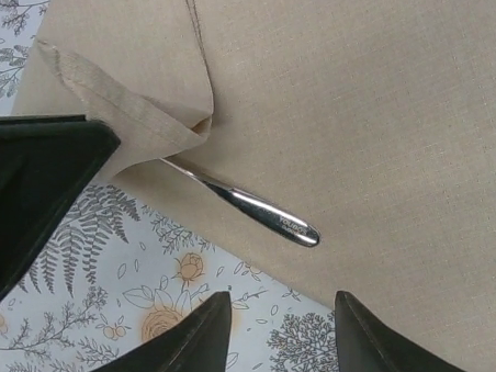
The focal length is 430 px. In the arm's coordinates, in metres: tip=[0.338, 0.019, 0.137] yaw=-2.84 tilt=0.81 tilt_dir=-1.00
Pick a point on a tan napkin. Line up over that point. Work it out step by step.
Tan napkin: pixel (386, 106)
Spot straight below the gripper: (338, 257)
Offset right in the image: about 0.028 m
Offset up in the image: about 0.089 m
Image right, in the arm's axes = (cos(yaw), sin(yaw)) = (cos(-2.84), sin(-2.84)) = (-0.955, -0.297)
Image up, in the arm's axes = (-sin(yaw), cos(yaw)) = (0.297, -0.955)
Move = offset right * image right + offset up * image up = 0.028 * (-0.955, -0.297) + 0.089 * (0.297, -0.955) = (0.000, -0.093) m
New position = tip + move = (0.338, 0.019) + (0.000, -0.093) = (0.338, -0.074) m
Length of the move = sqrt(0.000^2 + (-0.093)^2) = 0.093 m
Lined up to begin with (within 0.02 m)? 0.093 >= 0.02, so no
